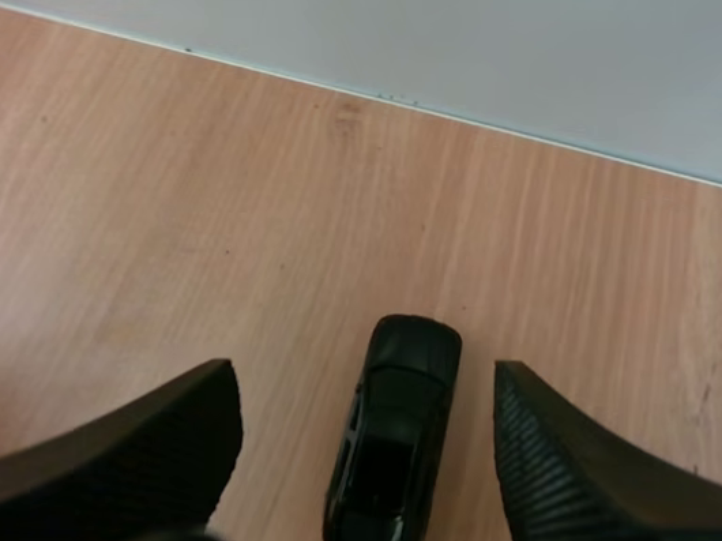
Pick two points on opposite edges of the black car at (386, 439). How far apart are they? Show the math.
Real size ≈ 2.6 cm
Endpoints: (345, 431), (440, 450)
Apparent size = √((440 - 345)² + (450 - 431)²) = 97 px
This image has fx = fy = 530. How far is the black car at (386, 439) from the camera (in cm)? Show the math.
Distance from the camera = focal length × real size / apparent size = 530 × 2.6 / 97 = 14.2 cm
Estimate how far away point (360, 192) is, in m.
0.19
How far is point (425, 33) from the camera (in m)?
0.16
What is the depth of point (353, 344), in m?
0.17
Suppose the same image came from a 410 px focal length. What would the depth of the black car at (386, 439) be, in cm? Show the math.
Distance from the camera = focal length × real size / apparent size = 410 × 2.6 / 97 = 11.0 cm
